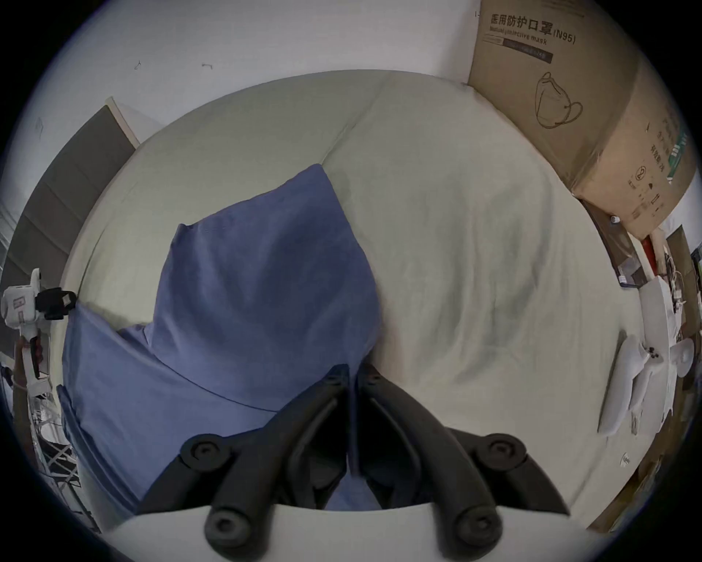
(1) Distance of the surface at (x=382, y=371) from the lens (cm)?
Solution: 11.5 centimeters
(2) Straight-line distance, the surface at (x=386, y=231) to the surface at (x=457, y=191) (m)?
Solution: 0.091 meters
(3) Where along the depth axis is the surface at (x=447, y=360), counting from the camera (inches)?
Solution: 4.5 inches
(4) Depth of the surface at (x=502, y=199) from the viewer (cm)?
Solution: 16.9 centimeters
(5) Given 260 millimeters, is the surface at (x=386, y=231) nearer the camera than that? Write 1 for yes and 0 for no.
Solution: 1
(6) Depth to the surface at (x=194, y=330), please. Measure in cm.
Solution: 13.1 centimeters
